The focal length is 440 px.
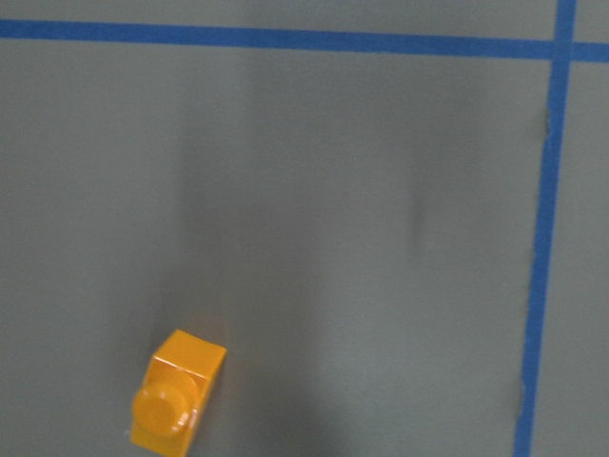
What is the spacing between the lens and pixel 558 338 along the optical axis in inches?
9.85

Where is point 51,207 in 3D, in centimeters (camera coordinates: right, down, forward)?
(-14.5, -1.1, 25.1)

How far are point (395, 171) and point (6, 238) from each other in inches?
8.90

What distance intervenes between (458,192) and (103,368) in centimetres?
22.9

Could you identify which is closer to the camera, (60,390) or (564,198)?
(564,198)

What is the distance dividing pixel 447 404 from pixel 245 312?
0.423 ft

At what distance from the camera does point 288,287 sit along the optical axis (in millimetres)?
252

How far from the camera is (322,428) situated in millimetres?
261

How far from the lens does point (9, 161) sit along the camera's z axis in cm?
24.9

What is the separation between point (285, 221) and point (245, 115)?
6.2 cm

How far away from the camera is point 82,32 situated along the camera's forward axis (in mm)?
240

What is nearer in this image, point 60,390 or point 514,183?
point 514,183

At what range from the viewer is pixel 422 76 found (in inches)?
9.32

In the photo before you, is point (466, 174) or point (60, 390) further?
point (60, 390)

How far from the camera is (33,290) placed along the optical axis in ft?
0.842

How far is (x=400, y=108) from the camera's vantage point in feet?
0.784

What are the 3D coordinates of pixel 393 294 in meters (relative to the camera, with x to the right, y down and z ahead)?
(0.050, 0.038, 0.250)

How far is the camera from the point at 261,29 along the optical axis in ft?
0.776

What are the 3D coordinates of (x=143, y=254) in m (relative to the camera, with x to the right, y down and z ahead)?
(-0.093, 0.016, 0.252)

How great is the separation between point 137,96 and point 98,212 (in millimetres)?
69

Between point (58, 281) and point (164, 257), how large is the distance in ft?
0.211
